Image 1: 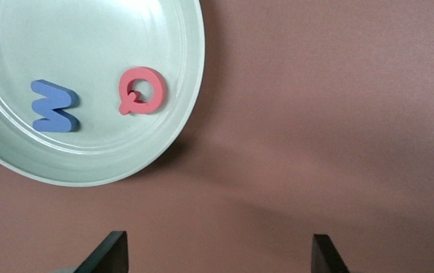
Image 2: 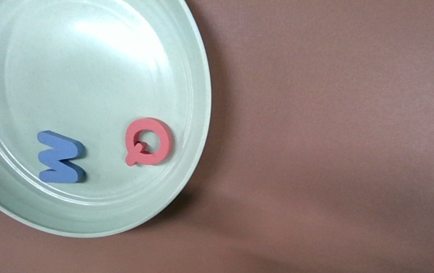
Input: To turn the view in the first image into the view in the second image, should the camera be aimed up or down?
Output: up
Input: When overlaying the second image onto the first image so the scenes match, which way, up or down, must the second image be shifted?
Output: up
